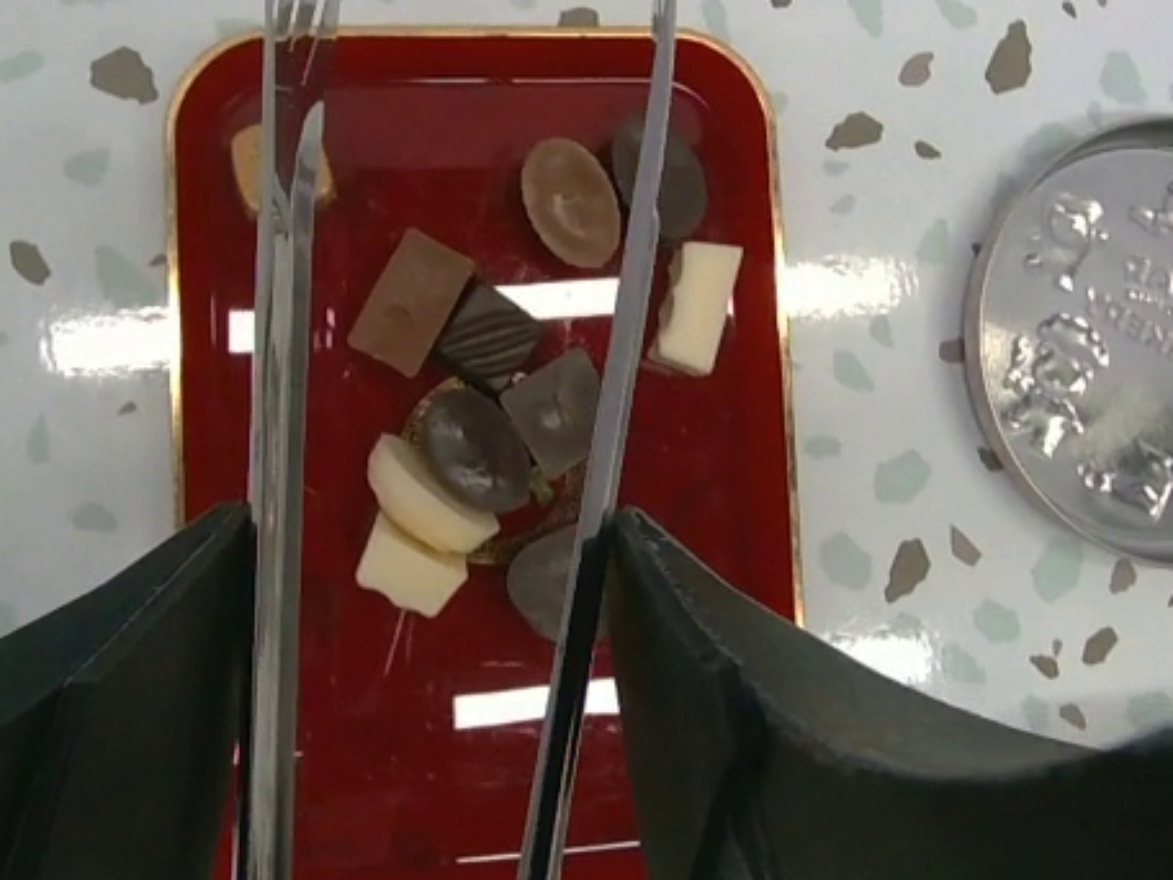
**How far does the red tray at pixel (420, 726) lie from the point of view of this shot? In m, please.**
0.280

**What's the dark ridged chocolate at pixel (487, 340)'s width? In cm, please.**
2.3

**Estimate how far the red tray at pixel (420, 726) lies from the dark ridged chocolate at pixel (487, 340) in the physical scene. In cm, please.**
11.0

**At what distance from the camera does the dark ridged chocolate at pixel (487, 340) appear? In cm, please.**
27.2

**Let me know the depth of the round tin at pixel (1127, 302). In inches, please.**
12.3

